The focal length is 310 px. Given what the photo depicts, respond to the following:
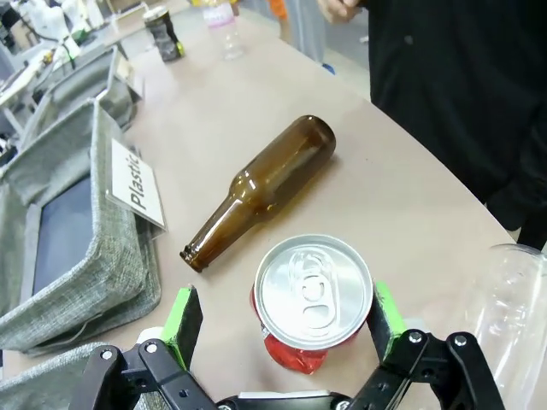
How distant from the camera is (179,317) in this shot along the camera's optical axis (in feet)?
0.371

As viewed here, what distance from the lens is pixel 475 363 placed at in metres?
0.073

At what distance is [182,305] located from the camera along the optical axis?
121 mm

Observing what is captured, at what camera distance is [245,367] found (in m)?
0.227

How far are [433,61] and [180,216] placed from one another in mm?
353

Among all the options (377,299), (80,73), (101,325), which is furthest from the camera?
(80,73)

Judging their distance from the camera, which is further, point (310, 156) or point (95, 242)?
point (310, 156)

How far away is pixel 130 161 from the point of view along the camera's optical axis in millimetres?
342

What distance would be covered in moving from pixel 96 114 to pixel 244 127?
7.75 inches

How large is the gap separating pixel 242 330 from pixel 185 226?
0.135 m

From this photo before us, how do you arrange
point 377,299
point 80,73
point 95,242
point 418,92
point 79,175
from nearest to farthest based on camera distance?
1. point 377,299
2. point 95,242
3. point 418,92
4. point 79,175
5. point 80,73

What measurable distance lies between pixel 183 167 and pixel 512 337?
1.330 ft

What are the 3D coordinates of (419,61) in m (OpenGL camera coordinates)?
(0.181, 0.188, -0.329)

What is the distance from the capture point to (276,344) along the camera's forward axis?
20.9cm

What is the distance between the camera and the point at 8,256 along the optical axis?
306mm

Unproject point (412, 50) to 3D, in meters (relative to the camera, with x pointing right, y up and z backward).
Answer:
(0.174, 0.203, -0.329)

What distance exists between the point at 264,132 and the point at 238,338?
0.258 meters

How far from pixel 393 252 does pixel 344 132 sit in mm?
170

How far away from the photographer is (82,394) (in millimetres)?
67

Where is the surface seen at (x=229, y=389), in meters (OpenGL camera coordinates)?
(-0.036, -0.141, -0.218)

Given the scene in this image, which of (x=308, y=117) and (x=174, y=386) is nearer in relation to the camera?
(x=174, y=386)

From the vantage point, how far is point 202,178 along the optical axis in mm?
367

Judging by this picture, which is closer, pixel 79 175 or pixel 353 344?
pixel 353 344
